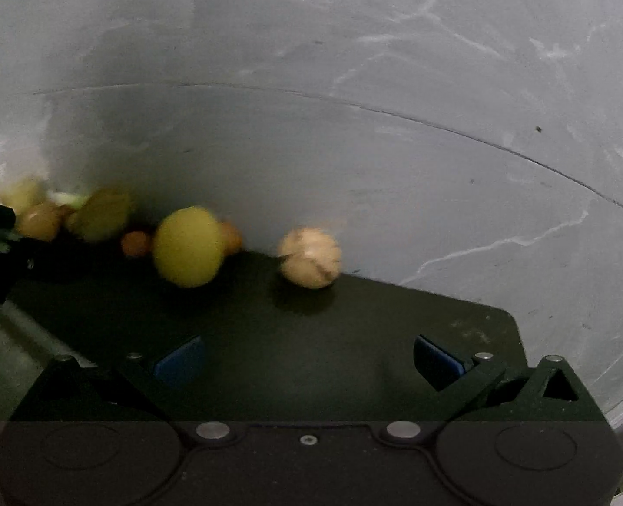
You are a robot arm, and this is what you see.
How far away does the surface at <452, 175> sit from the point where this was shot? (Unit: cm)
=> Somewhere near 23.6 cm.
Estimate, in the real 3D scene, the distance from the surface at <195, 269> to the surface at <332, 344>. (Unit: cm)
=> I'd say 11.0 cm.
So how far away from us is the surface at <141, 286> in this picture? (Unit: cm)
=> It's roughly 22.9 cm from the lens.
